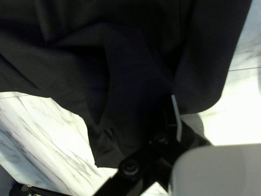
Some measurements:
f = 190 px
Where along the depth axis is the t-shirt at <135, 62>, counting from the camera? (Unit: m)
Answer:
I'd say 0.143 m.
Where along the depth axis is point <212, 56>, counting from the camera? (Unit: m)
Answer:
I'd say 0.148 m.
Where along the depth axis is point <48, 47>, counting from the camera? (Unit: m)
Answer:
I'd say 0.194 m.
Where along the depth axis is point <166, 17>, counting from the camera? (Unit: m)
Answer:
I'd say 0.156 m.
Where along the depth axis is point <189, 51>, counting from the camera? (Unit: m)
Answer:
I'd say 0.155 m.
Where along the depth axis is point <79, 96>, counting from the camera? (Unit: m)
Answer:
I'd say 0.205 m.
